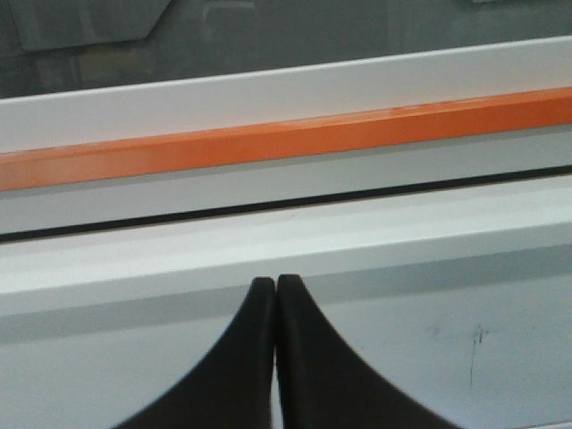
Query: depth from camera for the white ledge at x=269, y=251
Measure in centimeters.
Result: The camera is 30.2 cm from the white ledge at x=269, y=251.
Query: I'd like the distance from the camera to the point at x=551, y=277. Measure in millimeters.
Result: The depth is 329 mm.
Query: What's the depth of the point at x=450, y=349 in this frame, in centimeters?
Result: The depth is 34.6 cm.
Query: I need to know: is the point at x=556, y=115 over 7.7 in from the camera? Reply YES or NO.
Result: YES
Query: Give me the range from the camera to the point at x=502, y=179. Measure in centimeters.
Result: 35.6 cm, roughly.
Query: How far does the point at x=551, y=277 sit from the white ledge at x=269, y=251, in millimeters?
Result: About 213 mm.
